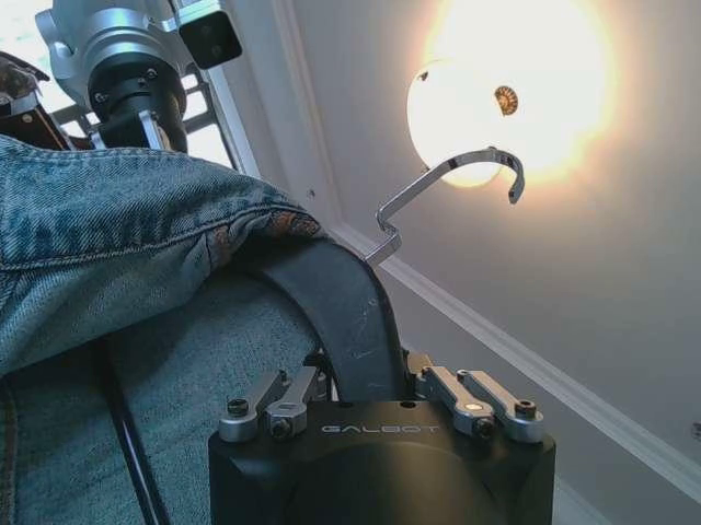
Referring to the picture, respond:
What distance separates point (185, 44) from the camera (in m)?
0.344

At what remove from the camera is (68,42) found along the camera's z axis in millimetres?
349

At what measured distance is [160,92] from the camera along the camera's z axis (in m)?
0.312

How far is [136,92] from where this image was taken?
0.983 feet

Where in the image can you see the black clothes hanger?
[338,306]

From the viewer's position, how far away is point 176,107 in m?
0.330
